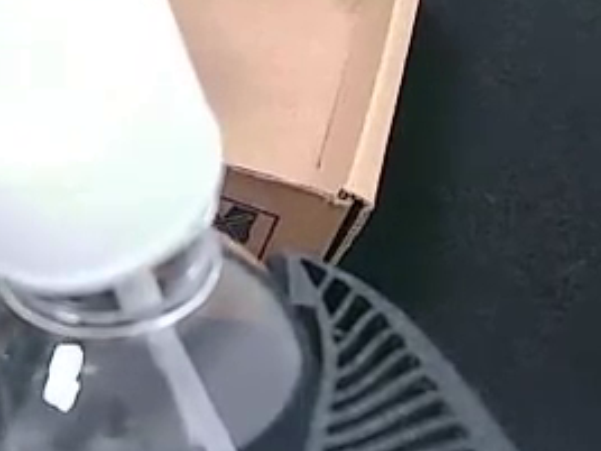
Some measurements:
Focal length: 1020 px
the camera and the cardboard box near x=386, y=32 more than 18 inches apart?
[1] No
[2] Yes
[1] No
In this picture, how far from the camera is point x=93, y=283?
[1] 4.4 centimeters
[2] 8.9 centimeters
[2] 8.9 centimeters
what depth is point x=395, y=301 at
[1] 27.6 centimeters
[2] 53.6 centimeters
[1] 27.6 centimeters
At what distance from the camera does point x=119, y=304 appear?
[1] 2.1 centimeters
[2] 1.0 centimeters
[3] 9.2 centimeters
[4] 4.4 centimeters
[3] 9.2 centimeters
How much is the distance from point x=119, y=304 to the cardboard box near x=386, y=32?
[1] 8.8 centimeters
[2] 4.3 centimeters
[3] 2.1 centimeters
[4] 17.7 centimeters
[4] 17.7 centimeters
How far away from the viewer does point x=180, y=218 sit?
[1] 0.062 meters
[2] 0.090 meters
[2] 0.090 meters
